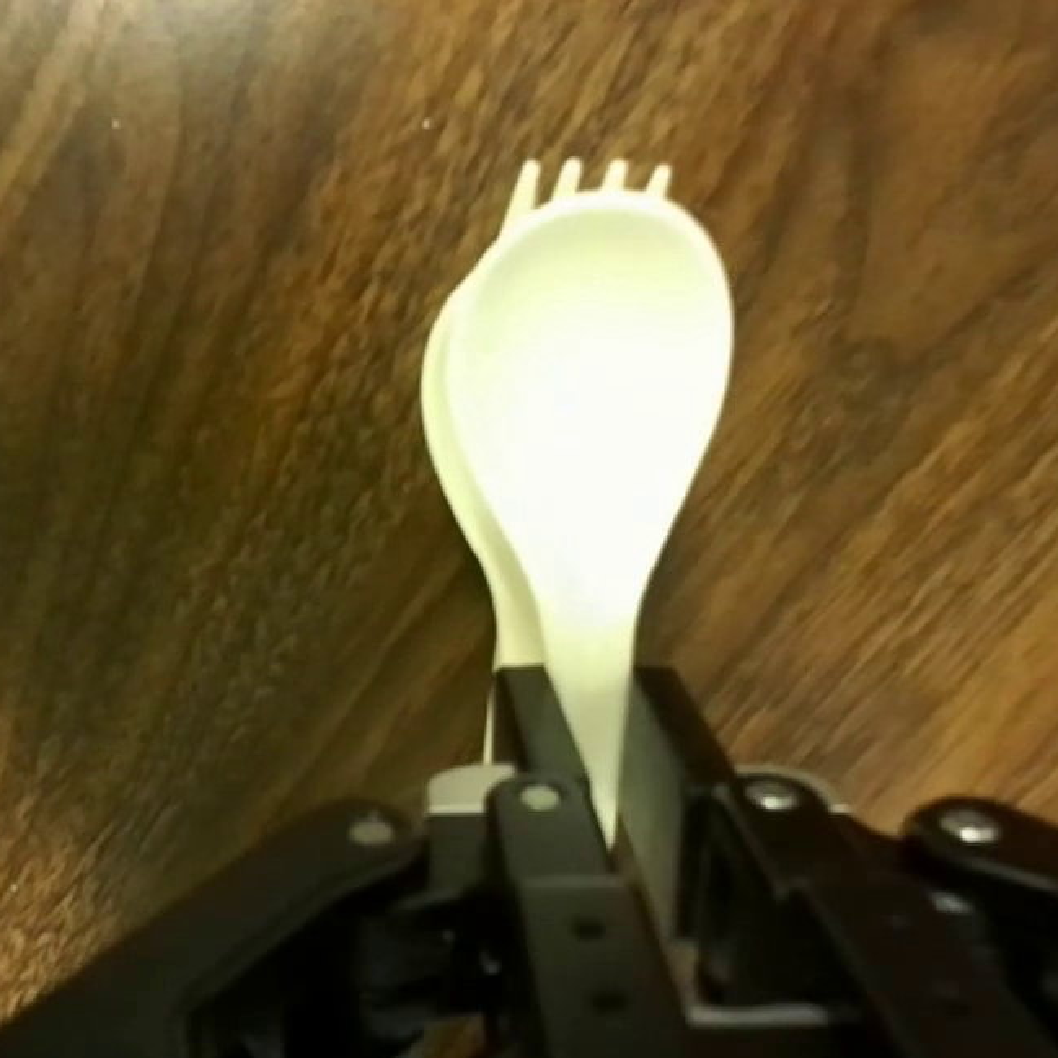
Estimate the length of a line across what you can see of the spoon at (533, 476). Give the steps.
Physical size ≈ 3.7 cm
Opposite edges: (429, 451), (678, 513)
Size in pixels = √((678 - 429)² + (513 - 451)²) = 257 px
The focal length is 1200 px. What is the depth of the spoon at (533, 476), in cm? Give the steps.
Depth = focal length · physical size / size in pixels = 1200 · 3.7 / 257 = 17.3 cm
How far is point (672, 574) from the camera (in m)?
0.21
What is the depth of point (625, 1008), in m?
0.09
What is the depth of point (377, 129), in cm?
17.4
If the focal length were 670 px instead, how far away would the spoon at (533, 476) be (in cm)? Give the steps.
Depth = focal length · physical size / size in pixels = 670 · 3.7 / 257 = 9.6 cm
